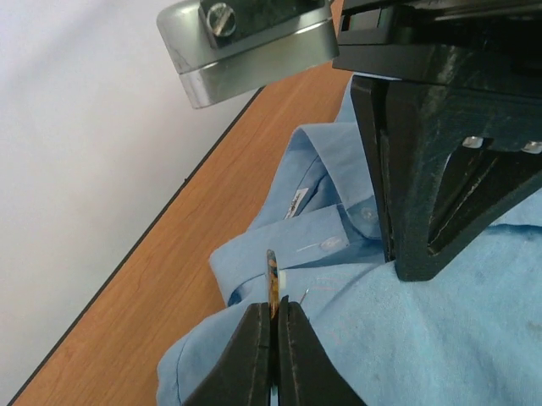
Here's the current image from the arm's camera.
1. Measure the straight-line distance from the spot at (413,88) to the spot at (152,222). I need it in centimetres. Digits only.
34.3
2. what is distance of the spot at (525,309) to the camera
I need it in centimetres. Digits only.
11.7
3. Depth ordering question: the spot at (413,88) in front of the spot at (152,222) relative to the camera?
yes
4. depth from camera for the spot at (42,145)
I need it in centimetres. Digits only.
27.6
